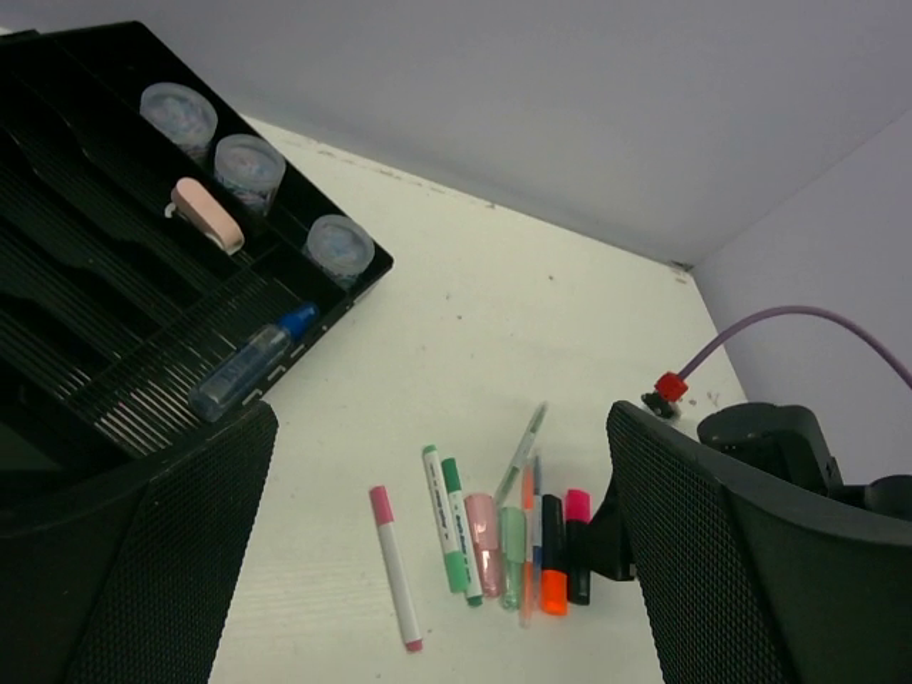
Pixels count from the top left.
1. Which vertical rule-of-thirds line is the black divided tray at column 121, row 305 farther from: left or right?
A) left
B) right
B) right
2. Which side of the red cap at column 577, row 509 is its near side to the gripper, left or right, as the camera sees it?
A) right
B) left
B) left
